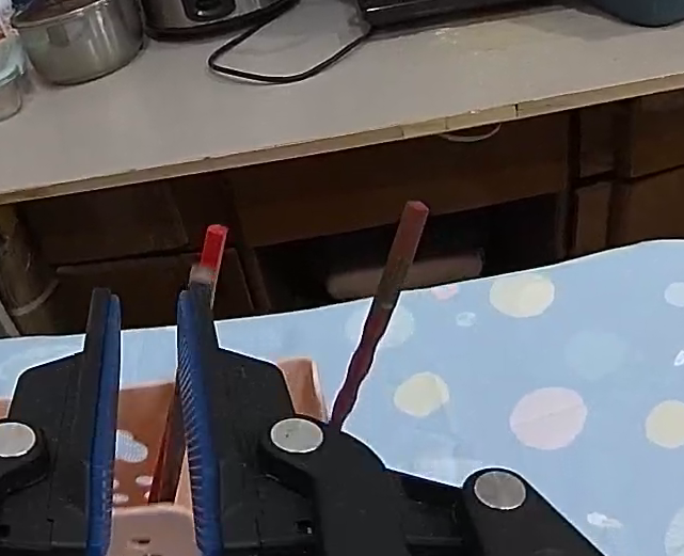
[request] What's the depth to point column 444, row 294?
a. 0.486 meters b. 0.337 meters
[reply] a.
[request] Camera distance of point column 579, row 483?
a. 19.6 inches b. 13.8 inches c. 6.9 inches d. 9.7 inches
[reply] b.
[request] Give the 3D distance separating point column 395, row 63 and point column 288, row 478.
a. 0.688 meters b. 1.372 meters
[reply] a.
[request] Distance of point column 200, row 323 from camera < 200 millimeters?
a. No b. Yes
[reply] b.
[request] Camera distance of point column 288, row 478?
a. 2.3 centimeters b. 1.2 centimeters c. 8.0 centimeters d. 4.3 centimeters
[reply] c.
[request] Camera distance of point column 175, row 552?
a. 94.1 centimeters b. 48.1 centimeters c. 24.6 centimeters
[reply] c.
